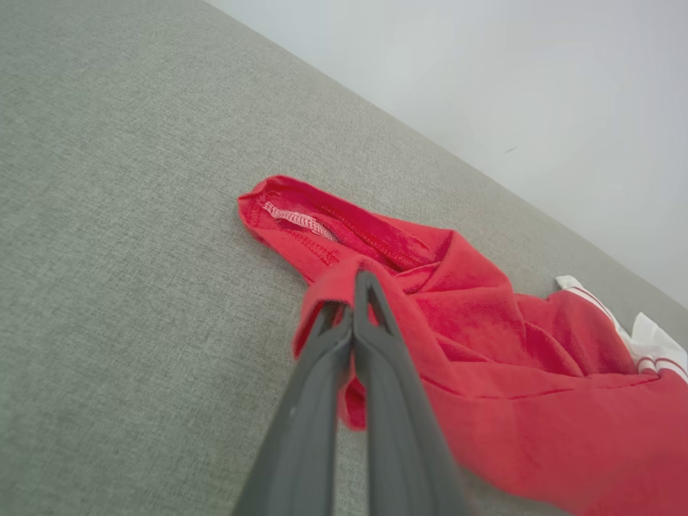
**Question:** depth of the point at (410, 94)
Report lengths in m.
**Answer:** 0.548 meters

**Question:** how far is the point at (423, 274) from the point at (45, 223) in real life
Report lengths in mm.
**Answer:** 199 millimeters

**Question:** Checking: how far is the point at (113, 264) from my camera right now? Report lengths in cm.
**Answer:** 15.8 centimeters

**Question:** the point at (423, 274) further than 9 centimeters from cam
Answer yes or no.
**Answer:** yes

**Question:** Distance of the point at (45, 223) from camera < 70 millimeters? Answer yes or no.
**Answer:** no

